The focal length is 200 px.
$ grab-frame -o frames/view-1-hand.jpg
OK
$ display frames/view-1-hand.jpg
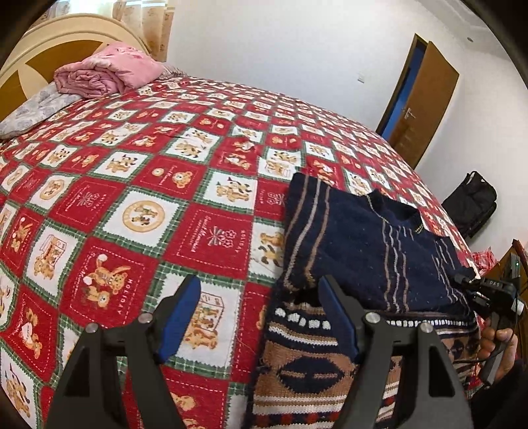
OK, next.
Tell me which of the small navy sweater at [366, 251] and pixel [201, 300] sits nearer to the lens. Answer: pixel [201, 300]
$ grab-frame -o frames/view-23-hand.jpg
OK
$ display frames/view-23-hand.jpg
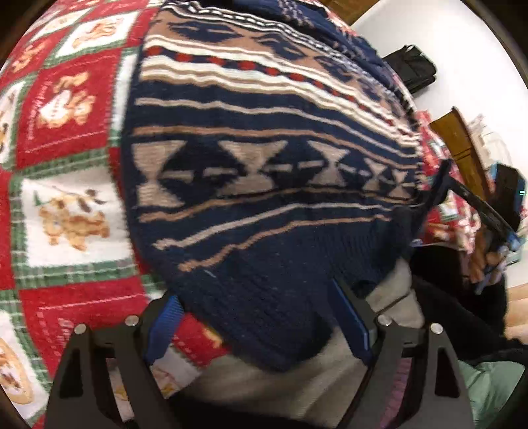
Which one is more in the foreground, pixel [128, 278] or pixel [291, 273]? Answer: pixel [128, 278]
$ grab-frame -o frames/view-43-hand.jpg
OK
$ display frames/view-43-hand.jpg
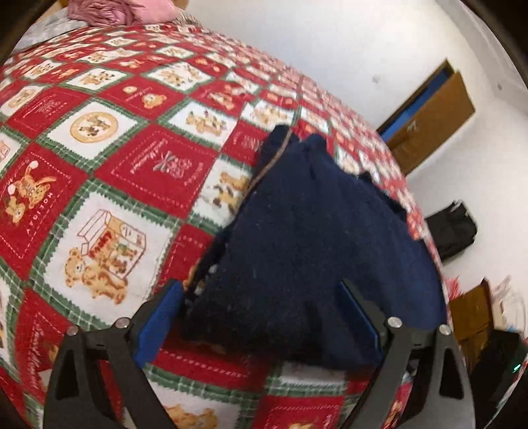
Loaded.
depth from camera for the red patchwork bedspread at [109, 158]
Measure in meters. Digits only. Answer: 0.12
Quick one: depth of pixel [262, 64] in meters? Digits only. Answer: 0.58
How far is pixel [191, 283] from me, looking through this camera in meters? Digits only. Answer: 0.11
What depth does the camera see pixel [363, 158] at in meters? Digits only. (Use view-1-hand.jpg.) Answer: 0.54
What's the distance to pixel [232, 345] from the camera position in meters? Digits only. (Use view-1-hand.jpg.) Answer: 0.14
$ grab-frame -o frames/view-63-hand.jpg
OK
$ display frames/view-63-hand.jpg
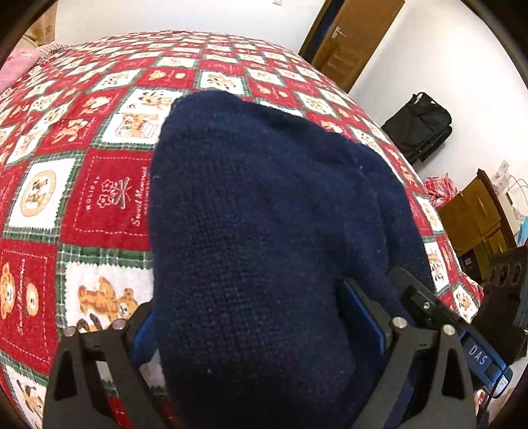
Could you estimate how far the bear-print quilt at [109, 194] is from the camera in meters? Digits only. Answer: 0.12
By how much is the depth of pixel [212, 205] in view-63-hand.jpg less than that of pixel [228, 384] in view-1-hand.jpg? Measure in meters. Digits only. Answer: 0.05
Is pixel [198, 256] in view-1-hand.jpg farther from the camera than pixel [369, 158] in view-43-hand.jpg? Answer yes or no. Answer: No
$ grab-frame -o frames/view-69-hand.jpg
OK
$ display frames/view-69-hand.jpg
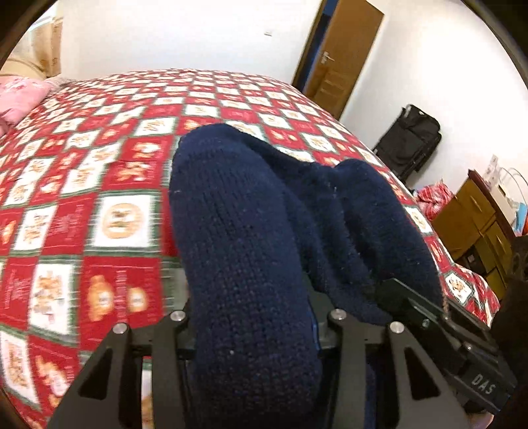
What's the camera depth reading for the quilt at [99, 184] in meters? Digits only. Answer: 0.22
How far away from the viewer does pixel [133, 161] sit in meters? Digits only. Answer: 0.26
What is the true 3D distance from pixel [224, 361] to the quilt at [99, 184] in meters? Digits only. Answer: 0.28
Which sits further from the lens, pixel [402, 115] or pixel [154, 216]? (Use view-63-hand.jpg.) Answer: pixel [402, 115]
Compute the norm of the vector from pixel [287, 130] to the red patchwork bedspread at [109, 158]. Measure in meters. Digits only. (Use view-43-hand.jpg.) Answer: 0.20
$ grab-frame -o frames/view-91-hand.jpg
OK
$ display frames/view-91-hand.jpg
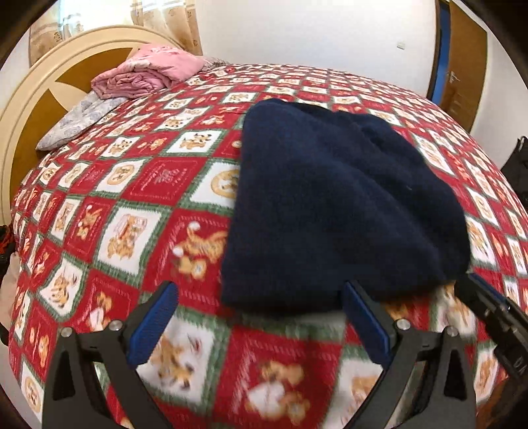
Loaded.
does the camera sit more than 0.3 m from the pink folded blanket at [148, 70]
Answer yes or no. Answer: Yes
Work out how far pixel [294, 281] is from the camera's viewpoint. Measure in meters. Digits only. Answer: 0.11
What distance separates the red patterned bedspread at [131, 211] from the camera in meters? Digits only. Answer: 0.20
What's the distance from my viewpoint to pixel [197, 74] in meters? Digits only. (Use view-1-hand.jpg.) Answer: 1.51
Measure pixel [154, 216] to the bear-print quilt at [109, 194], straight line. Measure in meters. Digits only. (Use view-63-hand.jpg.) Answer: 0.08
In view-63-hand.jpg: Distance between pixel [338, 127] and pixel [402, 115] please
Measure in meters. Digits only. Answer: 1.80
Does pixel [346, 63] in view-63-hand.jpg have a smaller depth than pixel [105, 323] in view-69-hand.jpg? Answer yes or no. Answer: No
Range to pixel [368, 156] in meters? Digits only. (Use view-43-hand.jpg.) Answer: 0.51
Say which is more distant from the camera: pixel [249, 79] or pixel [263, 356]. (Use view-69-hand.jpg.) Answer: pixel [249, 79]
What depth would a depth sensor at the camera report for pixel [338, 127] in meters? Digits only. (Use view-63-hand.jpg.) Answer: 0.31
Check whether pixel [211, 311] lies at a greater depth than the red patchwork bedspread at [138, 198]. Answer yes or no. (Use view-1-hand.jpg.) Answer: No
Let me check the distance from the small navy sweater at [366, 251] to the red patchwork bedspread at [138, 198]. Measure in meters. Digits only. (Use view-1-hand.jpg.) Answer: 0.29
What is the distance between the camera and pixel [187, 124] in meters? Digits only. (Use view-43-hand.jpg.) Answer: 0.19
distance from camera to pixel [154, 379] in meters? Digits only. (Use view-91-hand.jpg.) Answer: 0.11
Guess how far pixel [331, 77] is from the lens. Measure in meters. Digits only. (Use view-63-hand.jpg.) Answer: 1.56
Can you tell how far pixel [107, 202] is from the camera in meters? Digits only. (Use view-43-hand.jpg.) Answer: 0.11
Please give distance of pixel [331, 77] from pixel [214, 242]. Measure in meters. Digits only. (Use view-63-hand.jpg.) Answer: 2.27
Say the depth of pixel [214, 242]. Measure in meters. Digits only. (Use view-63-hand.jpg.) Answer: 0.07
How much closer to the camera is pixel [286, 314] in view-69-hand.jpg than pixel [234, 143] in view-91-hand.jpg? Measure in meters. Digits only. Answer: 0.21
